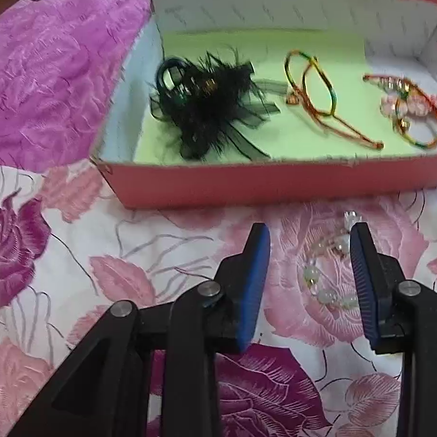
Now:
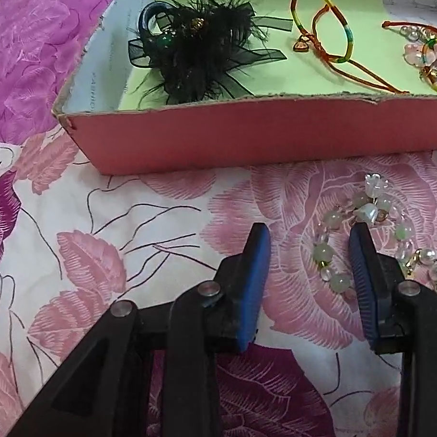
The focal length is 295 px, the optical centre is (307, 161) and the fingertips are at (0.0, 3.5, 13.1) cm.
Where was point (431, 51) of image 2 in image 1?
[403, 104]
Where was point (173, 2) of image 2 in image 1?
[186, 60]
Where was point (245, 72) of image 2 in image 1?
[246, 123]
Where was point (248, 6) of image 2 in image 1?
[249, 66]
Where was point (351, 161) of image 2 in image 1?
[333, 201]
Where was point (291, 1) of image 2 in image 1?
[285, 60]
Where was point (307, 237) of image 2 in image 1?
[300, 259]
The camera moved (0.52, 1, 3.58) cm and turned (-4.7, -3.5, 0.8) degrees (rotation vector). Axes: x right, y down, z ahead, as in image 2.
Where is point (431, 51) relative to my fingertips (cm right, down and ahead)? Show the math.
In image 1: (403, 104)
Lens distortion: too large to triangulate
Depth by eye: about 18.1 cm
Right of the camera: about 8.5 cm
Down from the camera: about -7.5 cm
Offset = (right, down, depth) - fingertips = (8.5, -7.5, 18.1) - (0.0, 3.5, 13.1) = (8.5, -11.0, 5.0) cm
Between the fingers? no
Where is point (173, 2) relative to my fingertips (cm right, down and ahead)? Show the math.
In image 1: (186, 60)
Lens distortion: too large to triangulate
Depth by eye: about 19.2 cm
Right of the camera: about -10.6 cm
Down from the camera: about -12.6 cm
Offset = (right, down, depth) - fingertips = (-10.6, -12.6, 19.2) - (0.0, 3.5, 13.1) = (-10.6, -16.1, 6.1) cm
Between the fingers? no
